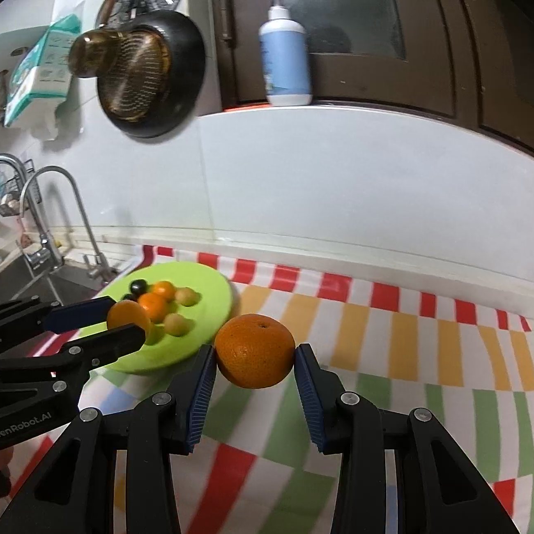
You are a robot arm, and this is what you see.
**Check this for me: is the larger orange at [254, 347] wider than 60 millimetres? Return a boolean.**
false

**Looking at the picture, would you say the smaller orange at [152, 303] is left or right of the larger orange at [254, 347]?**
left

**When the larger orange at [254, 347] is the comparison point, does the smaller orange at [152, 303] sit closer to the camera or farther from it?**
farther

**Which 3D move takes the smaller orange at [152, 303] to the green plate at [209, 314], stated as camera left/right, up/down and forward/back distances? I need it in millimeters.**
73 right, 14 down, 10 forward

